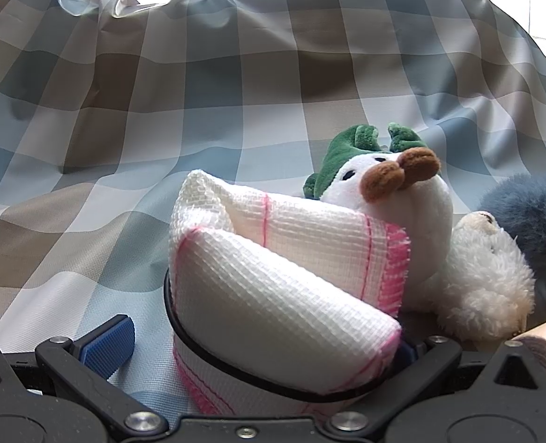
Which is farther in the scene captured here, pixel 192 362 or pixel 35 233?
pixel 35 233

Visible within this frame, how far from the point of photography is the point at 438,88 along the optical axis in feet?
1.11

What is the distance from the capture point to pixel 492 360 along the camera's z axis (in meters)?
0.07

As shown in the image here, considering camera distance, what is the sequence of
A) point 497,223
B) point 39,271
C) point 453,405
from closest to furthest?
point 453,405, point 497,223, point 39,271

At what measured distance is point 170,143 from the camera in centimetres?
33.4

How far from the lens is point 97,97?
0.32 meters

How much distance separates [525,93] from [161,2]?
1.498 feet

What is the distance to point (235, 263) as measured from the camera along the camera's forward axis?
0.07 metres

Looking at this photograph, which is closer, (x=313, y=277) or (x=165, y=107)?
(x=313, y=277)

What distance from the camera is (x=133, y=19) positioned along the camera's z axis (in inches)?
12.35

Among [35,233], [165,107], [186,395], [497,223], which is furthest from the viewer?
[165,107]

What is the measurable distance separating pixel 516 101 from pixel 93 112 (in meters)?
0.48

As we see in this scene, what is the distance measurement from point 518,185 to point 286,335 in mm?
139

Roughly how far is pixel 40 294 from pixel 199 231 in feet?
0.45

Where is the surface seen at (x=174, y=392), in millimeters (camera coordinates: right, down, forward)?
(-36, 64, 115)

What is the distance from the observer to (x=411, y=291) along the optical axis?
0.431 ft

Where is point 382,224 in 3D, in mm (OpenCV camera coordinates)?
(30, 1, 94)

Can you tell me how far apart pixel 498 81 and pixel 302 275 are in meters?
0.44

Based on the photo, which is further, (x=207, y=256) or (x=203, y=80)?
(x=203, y=80)

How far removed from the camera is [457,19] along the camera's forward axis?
35.5 centimetres

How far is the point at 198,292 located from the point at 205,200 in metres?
0.02

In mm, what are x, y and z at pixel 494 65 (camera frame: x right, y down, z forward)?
(292, -205, 356)

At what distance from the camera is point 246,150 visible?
12.57 inches
